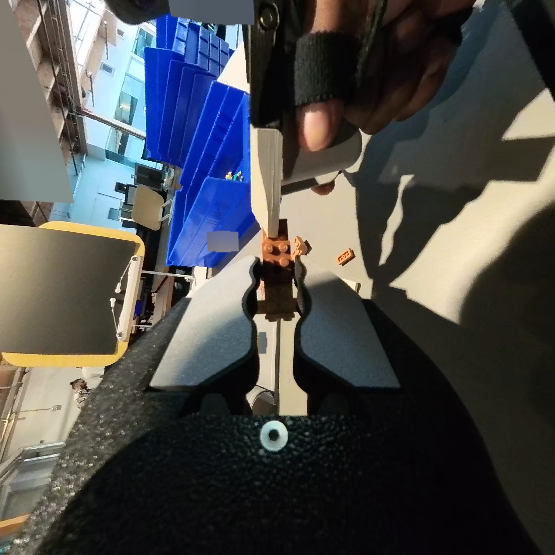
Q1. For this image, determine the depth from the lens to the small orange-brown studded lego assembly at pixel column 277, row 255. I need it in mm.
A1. 130 millimeters

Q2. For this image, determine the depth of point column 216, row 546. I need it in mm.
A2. 36 millimeters

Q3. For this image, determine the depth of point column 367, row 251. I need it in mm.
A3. 196 millimeters

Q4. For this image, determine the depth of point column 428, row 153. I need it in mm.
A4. 166 millimeters

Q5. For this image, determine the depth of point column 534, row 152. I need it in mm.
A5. 120 millimeters

